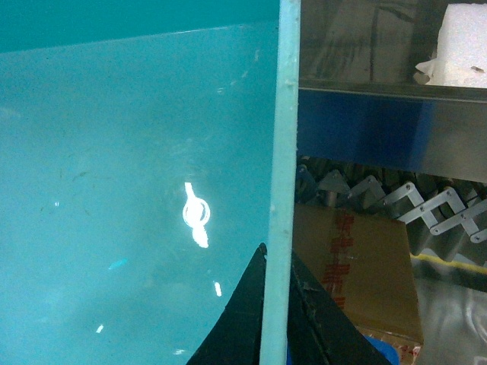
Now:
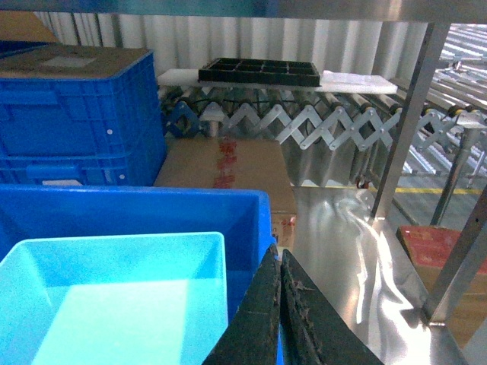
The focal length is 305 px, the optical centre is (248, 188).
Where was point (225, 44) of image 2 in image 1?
hidden
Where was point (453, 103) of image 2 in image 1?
out of view
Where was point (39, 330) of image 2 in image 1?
out of view
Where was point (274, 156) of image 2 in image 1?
[398, 244]
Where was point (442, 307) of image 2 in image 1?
out of view
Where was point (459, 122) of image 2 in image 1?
out of view
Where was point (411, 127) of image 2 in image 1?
out of view
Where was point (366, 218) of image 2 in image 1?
out of view
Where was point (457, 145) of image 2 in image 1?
out of view
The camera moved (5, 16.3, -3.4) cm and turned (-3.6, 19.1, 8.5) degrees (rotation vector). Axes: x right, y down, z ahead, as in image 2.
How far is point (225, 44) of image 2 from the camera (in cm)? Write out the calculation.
Same point in image 1: hidden, so can't triangulate
Estimated depth ~ 150.5 cm
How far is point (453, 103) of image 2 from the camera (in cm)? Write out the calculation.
Same point in image 1: out of view, so can't triangulate
Estimated depth ~ 108.2 cm
